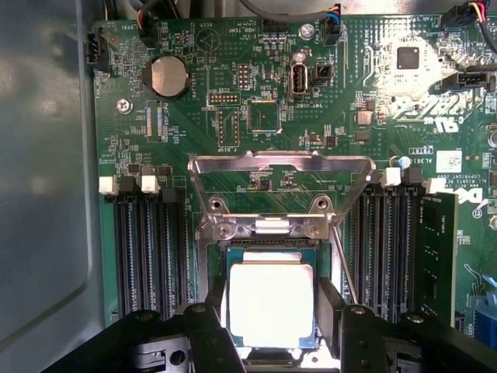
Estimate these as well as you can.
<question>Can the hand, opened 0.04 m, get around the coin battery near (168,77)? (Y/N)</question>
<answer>Y</answer>
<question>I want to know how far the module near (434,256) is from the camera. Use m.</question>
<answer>0.143 m</answer>
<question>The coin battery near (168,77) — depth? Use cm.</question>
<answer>15.4 cm</answer>
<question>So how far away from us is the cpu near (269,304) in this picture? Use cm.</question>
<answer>14.4 cm</answer>
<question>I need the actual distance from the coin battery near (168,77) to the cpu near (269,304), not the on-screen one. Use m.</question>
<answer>0.122 m</answer>
